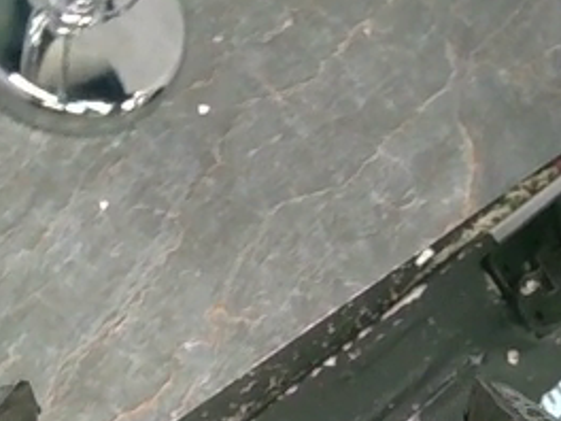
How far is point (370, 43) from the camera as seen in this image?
2.204ft

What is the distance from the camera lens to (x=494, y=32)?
0.74m

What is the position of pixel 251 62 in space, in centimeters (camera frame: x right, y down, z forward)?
(-1.9, -9.6, 61.4)

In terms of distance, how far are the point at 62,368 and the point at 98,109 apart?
0.15 metres

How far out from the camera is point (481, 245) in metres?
0.65

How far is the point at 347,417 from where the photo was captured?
1.777 feet

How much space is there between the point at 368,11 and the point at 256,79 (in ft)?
0.40

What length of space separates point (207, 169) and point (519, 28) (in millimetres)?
326

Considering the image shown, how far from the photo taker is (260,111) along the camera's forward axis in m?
0.60

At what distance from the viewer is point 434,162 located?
657 millimetres

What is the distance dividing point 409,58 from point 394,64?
17 millimetres

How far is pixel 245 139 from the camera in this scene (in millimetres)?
588

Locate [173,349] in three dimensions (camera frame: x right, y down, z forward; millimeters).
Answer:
(-60, 78, 509)

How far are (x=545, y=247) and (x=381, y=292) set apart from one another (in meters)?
0.14

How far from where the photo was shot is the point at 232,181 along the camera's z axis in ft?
1.87

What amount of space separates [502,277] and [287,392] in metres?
0.19

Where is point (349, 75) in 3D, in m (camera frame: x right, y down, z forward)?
(0.047, -0.092, 0.651)

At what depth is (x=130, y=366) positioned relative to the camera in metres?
0.49
